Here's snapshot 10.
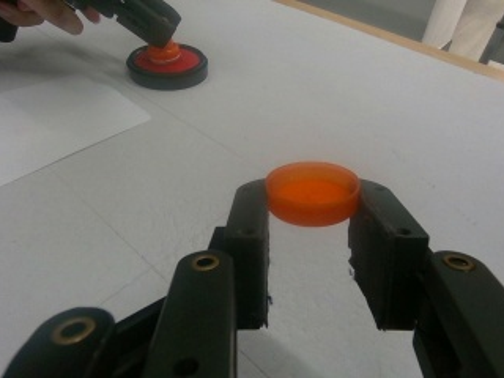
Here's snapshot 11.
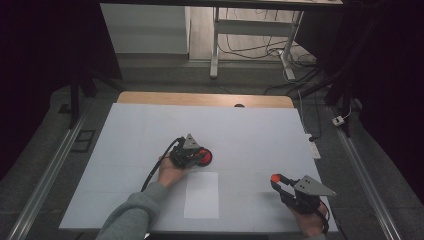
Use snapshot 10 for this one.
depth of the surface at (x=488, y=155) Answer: 0.247m
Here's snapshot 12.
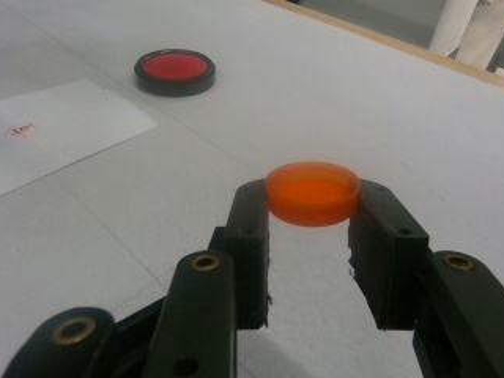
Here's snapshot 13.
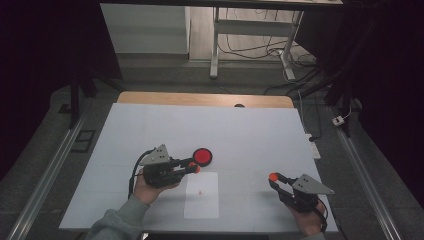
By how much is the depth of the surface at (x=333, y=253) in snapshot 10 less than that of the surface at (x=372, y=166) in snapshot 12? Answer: 0.059m
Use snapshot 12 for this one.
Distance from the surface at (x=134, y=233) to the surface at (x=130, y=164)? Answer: 0.058m
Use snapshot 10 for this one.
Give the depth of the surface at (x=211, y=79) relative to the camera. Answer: 0.311m
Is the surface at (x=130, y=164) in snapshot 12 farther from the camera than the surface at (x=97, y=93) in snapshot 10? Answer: Nope
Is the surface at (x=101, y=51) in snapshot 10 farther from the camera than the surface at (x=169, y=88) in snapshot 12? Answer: Yep
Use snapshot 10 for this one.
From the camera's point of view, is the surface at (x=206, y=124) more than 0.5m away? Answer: Nope
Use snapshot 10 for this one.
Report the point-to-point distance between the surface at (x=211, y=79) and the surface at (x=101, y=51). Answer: 0.116m
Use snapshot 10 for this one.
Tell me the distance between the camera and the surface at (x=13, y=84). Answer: 0.285m
